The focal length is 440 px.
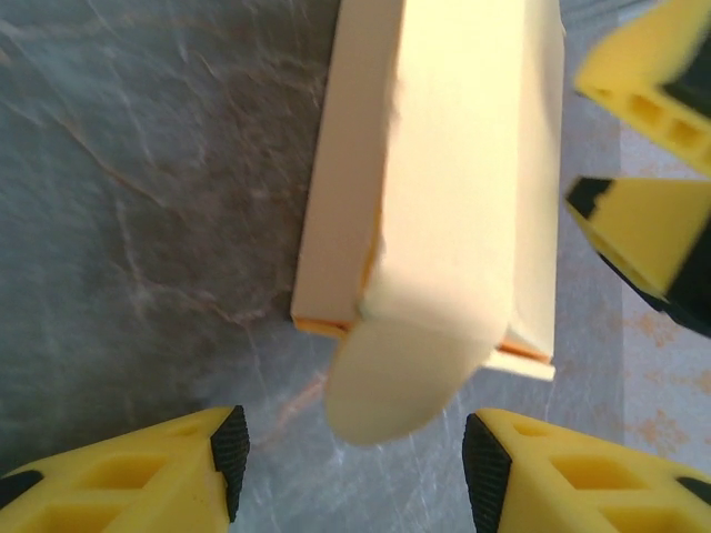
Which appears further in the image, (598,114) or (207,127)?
(598,114)

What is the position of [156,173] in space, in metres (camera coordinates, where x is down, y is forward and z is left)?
(-0.020, 0.092, 0.041)

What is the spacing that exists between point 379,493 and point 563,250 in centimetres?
26.6

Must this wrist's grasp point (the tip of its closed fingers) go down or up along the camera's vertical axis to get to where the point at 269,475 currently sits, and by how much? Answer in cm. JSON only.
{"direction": "down", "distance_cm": 1.9}

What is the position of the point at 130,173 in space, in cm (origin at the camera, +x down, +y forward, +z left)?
(-1.9, 8.8, 4.4)

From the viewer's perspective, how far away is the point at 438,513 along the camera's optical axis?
7.06 inches

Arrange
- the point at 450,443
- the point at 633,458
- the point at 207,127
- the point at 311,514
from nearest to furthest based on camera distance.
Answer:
the point at 633,458 → the point at 207,127 → the point at 311,514 → the point at 450,443

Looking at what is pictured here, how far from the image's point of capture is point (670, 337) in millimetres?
544

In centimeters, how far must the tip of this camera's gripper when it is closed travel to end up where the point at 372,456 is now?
6.1

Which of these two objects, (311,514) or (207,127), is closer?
(207,127)

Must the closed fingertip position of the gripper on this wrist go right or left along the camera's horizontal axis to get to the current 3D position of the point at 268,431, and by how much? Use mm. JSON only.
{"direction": "left", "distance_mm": 22}

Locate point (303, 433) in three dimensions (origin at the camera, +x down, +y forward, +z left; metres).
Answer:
(0.047, 0.122, 0.013)

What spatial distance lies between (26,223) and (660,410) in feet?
2.201

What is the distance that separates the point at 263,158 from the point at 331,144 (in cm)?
1.8

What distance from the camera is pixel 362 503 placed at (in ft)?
0.464

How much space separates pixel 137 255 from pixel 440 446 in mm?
146

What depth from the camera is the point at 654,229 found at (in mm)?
193

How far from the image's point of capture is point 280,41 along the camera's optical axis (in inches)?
4.70

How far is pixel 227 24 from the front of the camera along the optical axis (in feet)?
0.348

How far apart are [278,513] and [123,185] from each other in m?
0.090

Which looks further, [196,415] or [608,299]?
[608,299]

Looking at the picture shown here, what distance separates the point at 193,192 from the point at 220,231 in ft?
0.036

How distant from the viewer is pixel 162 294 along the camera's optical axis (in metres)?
0.092

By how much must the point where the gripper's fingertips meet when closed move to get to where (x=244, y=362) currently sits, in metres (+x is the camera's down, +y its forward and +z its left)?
(-0.011, 0.014, 0.027)

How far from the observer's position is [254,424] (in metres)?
0.110

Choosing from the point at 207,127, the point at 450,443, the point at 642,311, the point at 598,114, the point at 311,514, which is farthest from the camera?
the point at 642,311

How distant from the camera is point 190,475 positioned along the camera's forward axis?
0.065 metres
